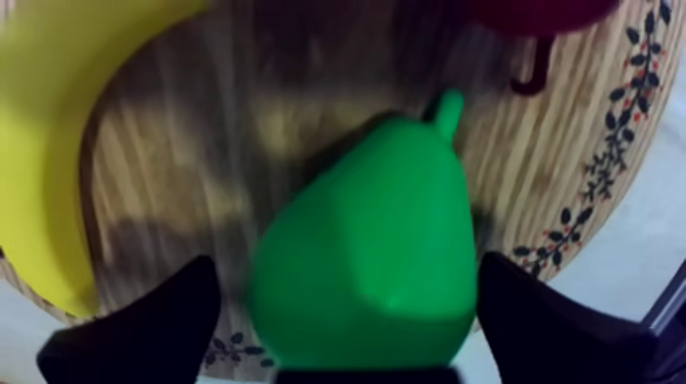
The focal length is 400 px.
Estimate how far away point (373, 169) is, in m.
0.110
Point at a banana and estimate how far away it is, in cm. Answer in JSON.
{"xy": [52, 153], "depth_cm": 9.4}
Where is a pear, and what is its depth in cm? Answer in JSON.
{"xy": [373, 260], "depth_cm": 9.8}
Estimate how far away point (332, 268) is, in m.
0.099
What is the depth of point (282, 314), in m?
0.103
